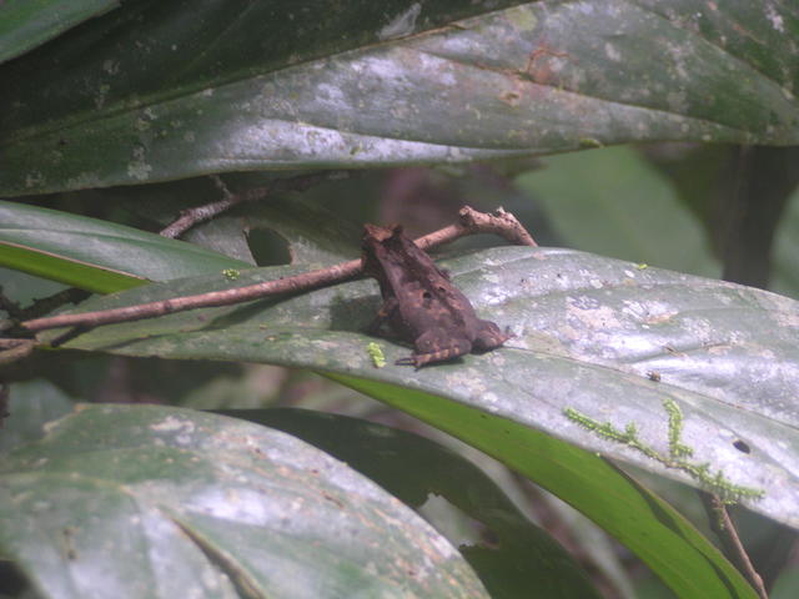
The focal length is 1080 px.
Report the longest visible dimension of the twig located at <284, 285>.
a) 12 centimeters
b) 37 centimeters
c) 64 centimeters
d) 22 centimeters
-> a
What distance separates the brown frog located at <422, 301> from the camera?
a) 13 centimeters
b) 28 centimeters
c) 6 centimeters
-> b
Can you tell whether the brown frog located at <422, 301> is broader than 1.1 centimeters?
a) Yes
b) No
-> a
